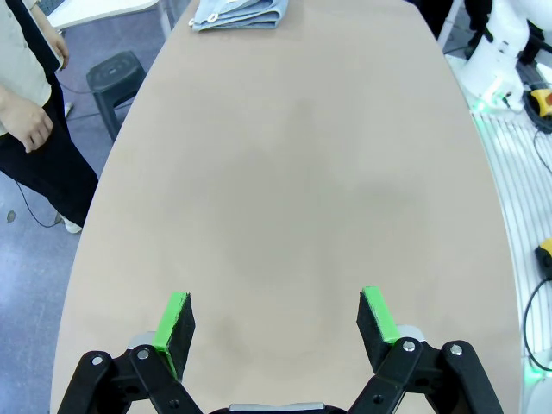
What's the distance from my viewpoint to the point at (62, 230)?
A: 230 cm
B: 134 cm
C: 78 cm
D: 394 cm
Answer: B
Is the point at (503, 236) at a shallower depth than the point at (543, 263)?
A: No
B: Yes
Answer: B
Work out whether the point at (534, 261) or the point at (332, 16) is the more distant one.
A: the point at (332, 16)
B: the point at (534, 261)
Answer: A
Where along the depth axis is the point at (229, 334), counting from the camera?
A: 47 cm
B: 32 cm
Answer: B
At what distance from the camera does the point at (225, 391) appear?
A: 11 cm
B: 29 cm
C: 18 cm
Answer: B
Estimate, in the real 3D scene, the distance from the point at (62, 230) to the point at (534, 261).
A: 184 cm
B: 277 cm
Answer: A
